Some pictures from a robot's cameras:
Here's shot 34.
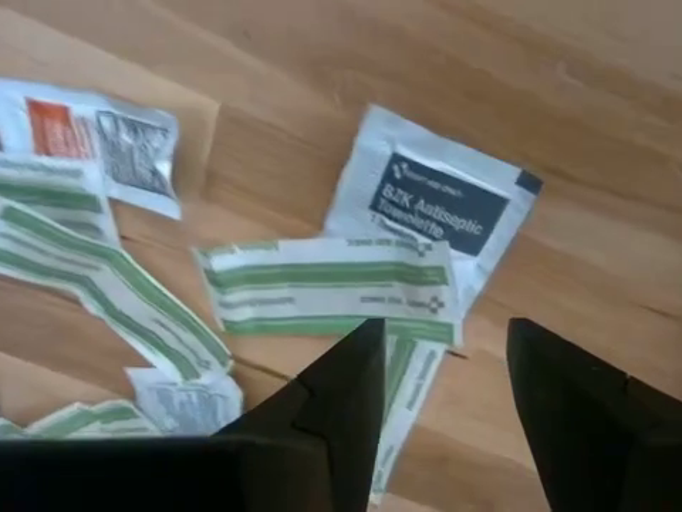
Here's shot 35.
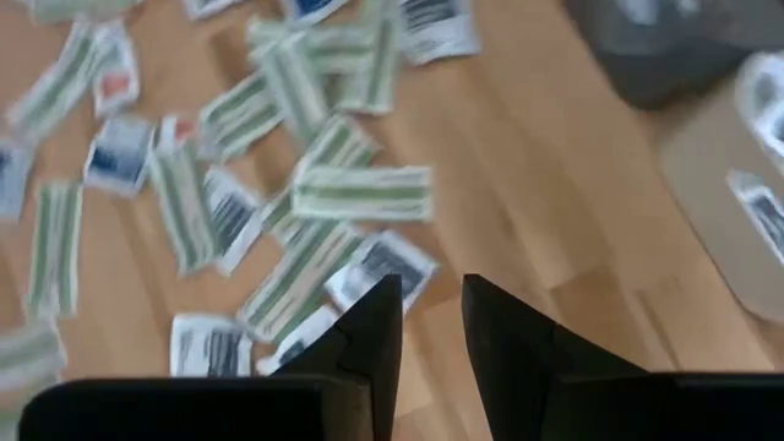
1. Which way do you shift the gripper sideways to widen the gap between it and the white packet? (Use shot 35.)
Right
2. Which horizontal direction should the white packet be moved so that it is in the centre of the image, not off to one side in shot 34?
Right
